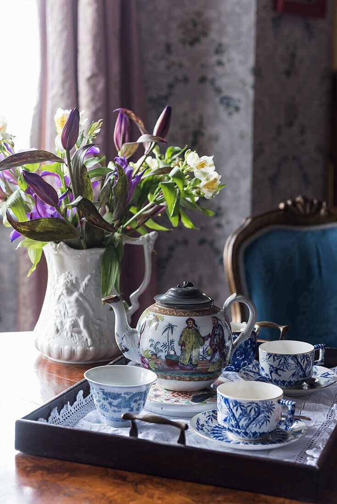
Order the blue and white teacup seen at x=252, y=408 and the teapot lid by distance to the camera: which is closest?
[1] the teapot lid
[2] the blue and white teacup
-> [2]
What depth does the camera see the blue and white saucer seen at x=225, y=438 at?
[1] 1.437 m
[2] 0.988 m
-> [2]
Report the depth value at the chinoiserie teapot.
[1] 0.571 m
[2] 1.113 m
-> [2]
Can you tell how far the spot at pixel x=291, y=430 is from the camera?
[1] 1.428 m
[2] 1.008 m
-> [2]
